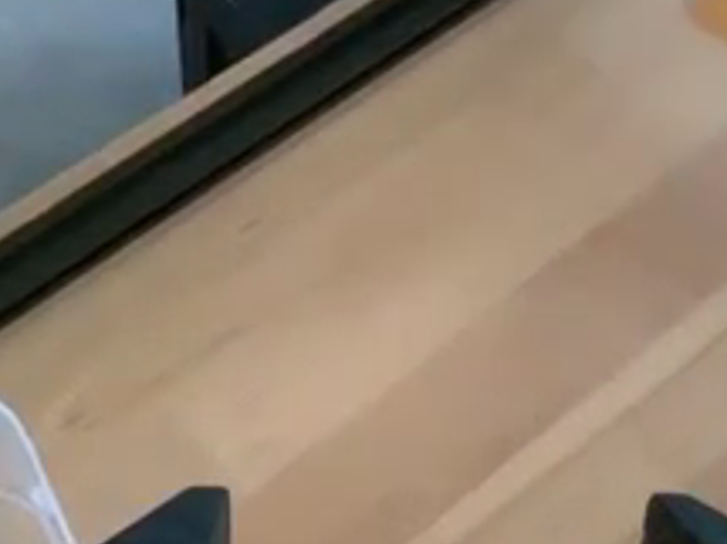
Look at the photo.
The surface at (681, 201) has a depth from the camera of 44.7 centimeters.
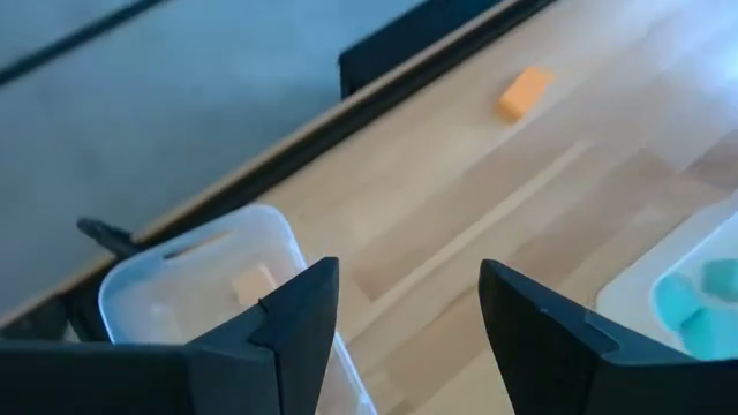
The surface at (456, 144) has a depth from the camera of 40.2 centimeters.
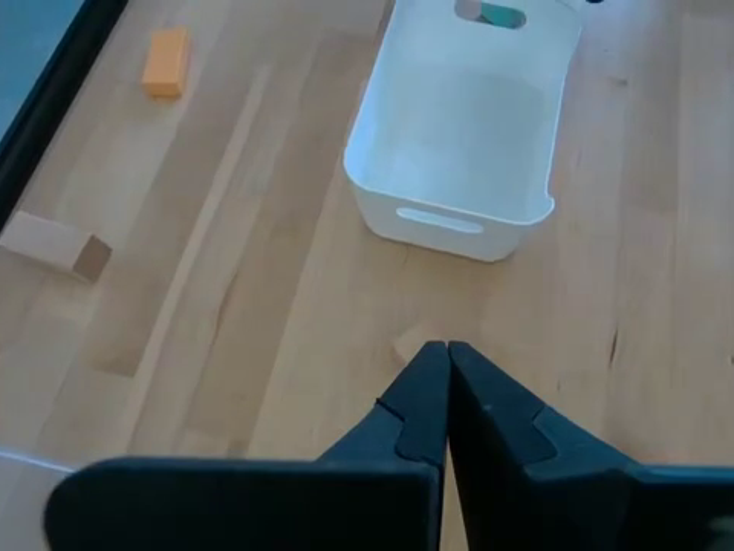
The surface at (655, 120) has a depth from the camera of 43.2 centimeters.
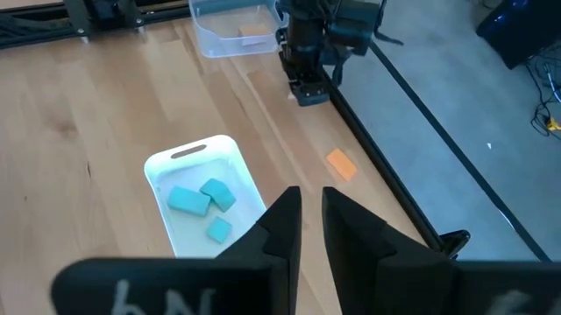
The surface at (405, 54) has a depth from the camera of 215.5 centimeters.
